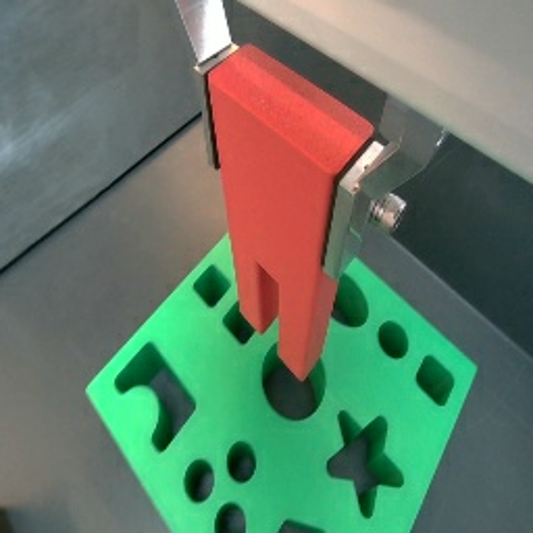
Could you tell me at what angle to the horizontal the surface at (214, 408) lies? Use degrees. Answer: 0
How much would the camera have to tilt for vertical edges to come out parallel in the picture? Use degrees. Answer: 57
